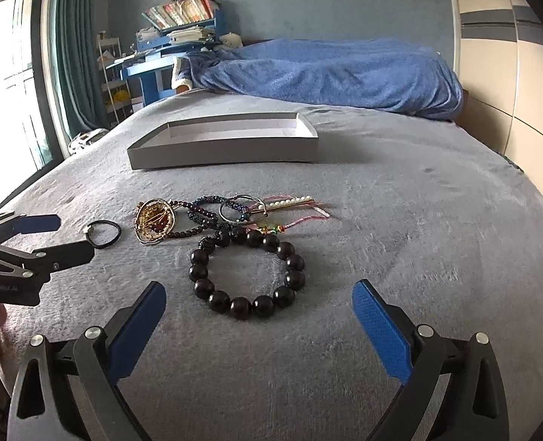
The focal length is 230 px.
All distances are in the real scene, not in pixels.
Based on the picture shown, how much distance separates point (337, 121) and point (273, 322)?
546 millimetres

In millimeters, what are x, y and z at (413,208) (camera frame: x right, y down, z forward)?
(166, -13, 233)

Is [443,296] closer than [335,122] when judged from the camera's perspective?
Yes

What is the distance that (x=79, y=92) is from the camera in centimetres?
120.9

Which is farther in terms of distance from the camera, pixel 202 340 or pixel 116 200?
pixel 116 200

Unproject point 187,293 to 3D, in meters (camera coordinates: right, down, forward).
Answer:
(-0.059, 0.052, 0.150)

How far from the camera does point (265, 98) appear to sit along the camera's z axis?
0.874 metres

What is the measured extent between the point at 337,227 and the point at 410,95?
2.858 ft

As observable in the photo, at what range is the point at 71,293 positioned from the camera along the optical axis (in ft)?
0.442

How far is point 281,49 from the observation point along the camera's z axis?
3.284 feet

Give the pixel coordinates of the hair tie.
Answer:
(103,234)

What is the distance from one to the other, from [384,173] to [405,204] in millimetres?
83

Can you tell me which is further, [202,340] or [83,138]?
[83,138]

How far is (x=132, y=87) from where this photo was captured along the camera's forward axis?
1682mm

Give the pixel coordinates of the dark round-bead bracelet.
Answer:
(247, 272)

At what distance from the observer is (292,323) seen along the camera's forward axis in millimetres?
133

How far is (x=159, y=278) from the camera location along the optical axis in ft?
0.521

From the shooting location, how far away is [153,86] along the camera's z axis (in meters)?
1.618

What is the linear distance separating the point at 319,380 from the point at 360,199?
0.644ft
